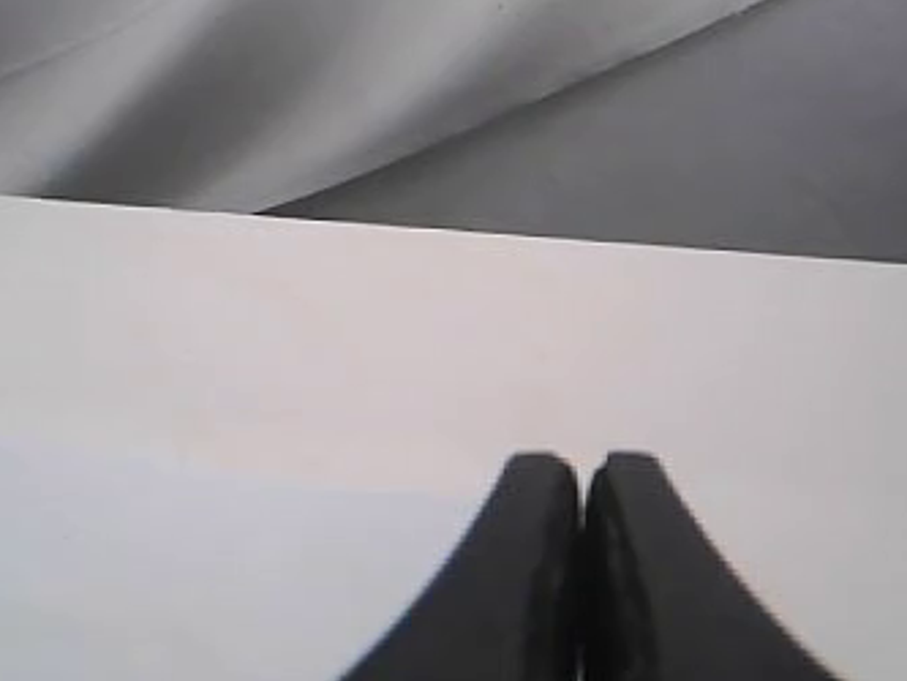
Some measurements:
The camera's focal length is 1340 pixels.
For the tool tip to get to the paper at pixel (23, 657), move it 0.178 meters left, 0.213 meters down and 0.276 meters forward.
